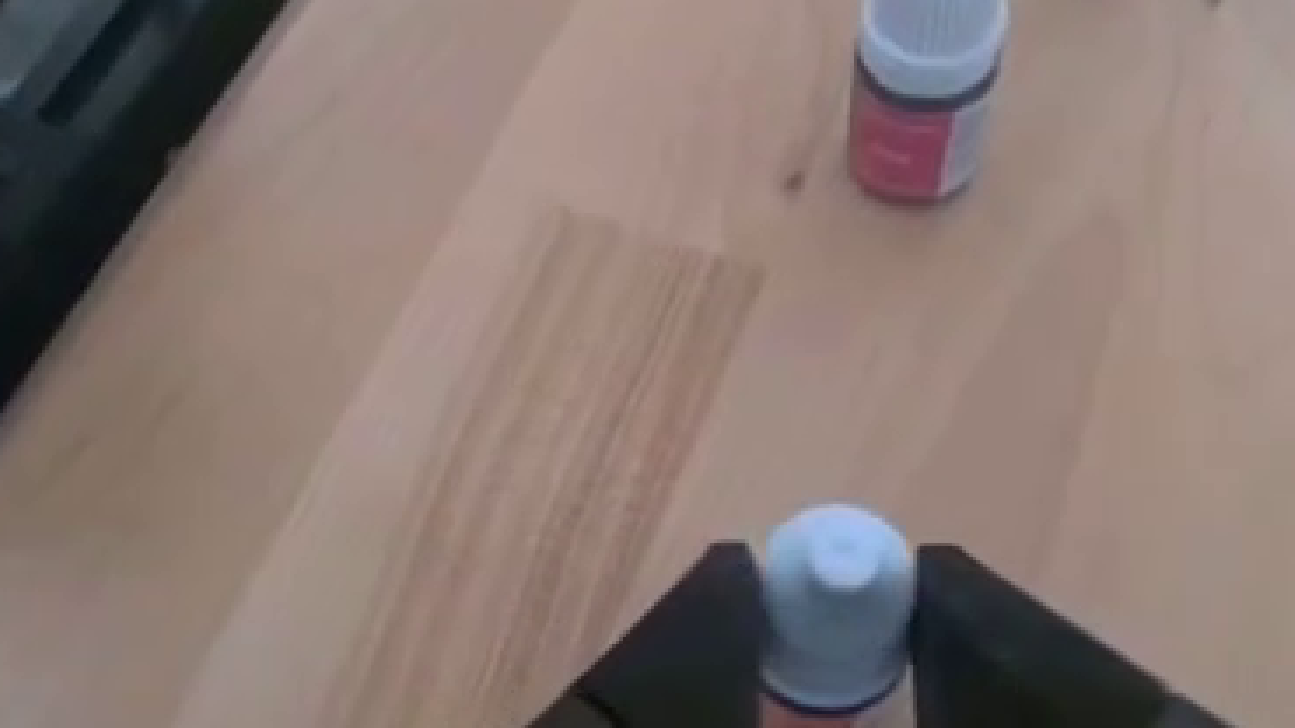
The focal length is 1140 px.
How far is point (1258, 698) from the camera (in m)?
0.133
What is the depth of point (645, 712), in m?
0.071
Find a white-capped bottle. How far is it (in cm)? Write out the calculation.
Location: (936, 8)
Edges: (864, 26), (1002, 44)
Span in the image = sqrt((1002 - 864)^2 + (44 - 26)^2) = 139 px
Actual span: about 1.7 cm
Depth = focal length * actual span / span in the image = 1140 * 1.7 / 139 = 13.9 cm
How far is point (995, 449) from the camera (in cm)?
14.8
